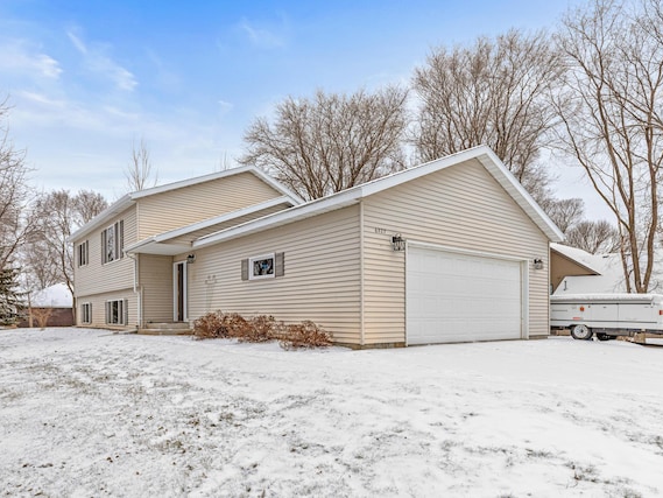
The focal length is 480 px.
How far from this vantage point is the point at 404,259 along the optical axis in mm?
9669

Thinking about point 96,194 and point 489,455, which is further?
point 96,194

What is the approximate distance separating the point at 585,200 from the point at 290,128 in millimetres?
25758

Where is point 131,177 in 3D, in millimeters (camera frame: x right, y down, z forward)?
(-11923, -4229, 27948)

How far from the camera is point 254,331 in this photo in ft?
34.2

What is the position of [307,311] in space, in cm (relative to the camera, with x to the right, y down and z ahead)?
(-52, 131, 993)

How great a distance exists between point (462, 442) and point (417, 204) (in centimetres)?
688

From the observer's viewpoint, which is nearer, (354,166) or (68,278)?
(354,166)

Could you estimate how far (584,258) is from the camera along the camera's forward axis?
2527 centimetres

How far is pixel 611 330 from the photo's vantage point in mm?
12508

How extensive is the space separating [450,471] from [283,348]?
19.9 feet

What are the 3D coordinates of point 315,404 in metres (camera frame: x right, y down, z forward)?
(-0.17, 1.57, 4.84)

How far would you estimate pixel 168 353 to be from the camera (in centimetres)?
891

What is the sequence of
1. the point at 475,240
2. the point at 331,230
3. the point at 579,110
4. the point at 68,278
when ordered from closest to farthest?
the point at 331,230 < the point at 475,240 < the point at 579,110 < the point at 68,278

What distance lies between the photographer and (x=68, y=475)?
335cm

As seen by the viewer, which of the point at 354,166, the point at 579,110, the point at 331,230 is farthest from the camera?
the point at 354,166

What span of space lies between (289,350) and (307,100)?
61.5 ft

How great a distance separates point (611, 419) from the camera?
423cm

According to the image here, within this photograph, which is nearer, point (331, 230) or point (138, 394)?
point (138, 394)

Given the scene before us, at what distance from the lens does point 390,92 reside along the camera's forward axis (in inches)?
948

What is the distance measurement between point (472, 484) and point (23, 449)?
3510 mm

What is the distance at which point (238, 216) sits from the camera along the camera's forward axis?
14.4 metres

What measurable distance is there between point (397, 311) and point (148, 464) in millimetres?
6521
